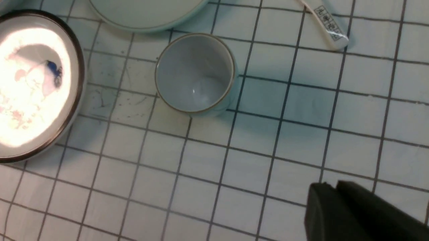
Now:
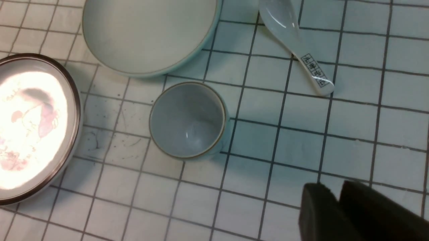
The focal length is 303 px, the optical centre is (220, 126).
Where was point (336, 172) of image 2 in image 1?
[347, 129]
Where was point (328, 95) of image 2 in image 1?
[341, 49]
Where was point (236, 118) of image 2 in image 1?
[244, 75]
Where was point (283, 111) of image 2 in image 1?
[294, 67]
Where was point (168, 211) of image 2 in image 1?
[176, 168]
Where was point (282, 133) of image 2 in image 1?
[292, 89]
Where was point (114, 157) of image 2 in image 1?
[119, 116]
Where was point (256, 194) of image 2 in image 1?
[264, 151]
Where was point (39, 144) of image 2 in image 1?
[43, 102]
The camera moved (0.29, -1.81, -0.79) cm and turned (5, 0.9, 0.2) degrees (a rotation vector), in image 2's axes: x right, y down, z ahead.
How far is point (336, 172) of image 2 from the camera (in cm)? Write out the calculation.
Same point in image 1: (347, 129)
Lens distortion: small
With the camera's turn undone = (347, 129) rotated by (-5, -0.9, -0.2) degrees = (342, 155)
Shift in y = 155 − 172 = -17 px
Pixels from centre = 155 − 126 = 29 px
Depth = (focal length × move down − pixels from centre × move ahead) / shift = (303 × (-1.81) − 29 × (-0.79)) / (-17) = (-548.43 − (-22.91)) / (-17) = -525.52 / (-17) = 30.9 cm
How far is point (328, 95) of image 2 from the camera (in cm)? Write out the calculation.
Same point in image 1: (341, 49)
Lens distortion: small
With the camera's turn undone = (341, 49) rotated by (-5, -0.9, -0.2) degrees = (333, 77)
Shift in y = 77 − 95 = -18 px
Pixels from centre = 77 − 126 = -49 px
Depth = (focal length × move down − pixels from centre × move ahead) / shift = (303 × (-1.81) − (-49) × (-0.79)) / (-18) = (-548.43 − 38.71) / (-18) = -587.14 / (-18) = 32.6 cm
